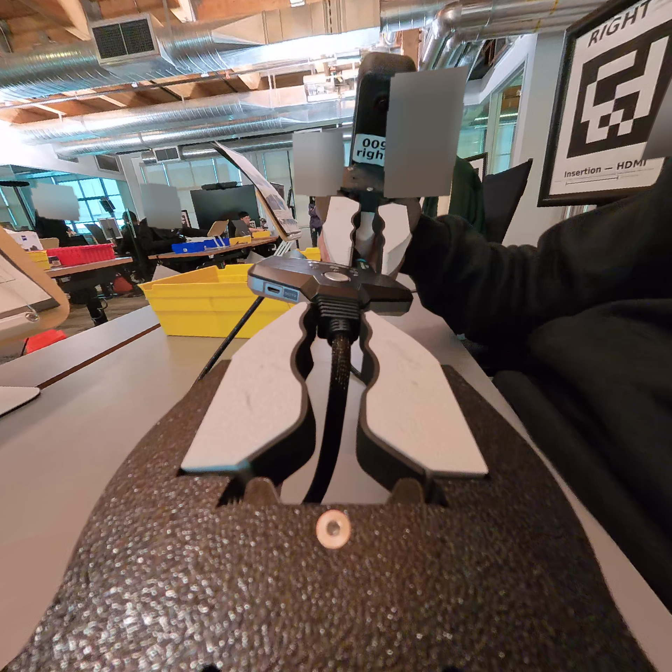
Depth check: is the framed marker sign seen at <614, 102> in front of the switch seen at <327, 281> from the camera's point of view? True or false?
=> false
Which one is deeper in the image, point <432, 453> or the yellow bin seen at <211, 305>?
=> the yellow bin seen at <211, 305>
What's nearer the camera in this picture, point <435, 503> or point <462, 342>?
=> point <435, 503>
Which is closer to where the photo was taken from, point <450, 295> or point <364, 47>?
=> point <450, 295>
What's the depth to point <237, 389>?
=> ~82 millimeters
